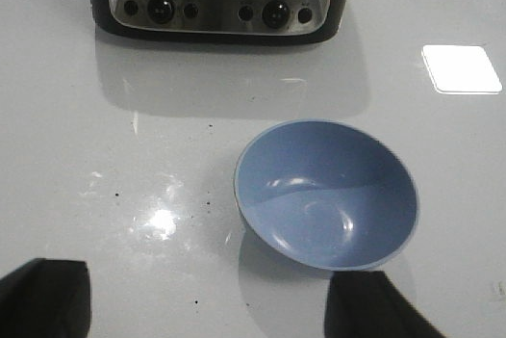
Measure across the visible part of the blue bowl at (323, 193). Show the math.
True span ≈ 13.4 cm
Edges: (242, 153), (410, 237)
Span in the image = √((410 − 242)² + (237 − 153)²) = 188 px
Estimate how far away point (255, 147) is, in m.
0.370
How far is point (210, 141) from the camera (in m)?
0.439
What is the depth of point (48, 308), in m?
0.092
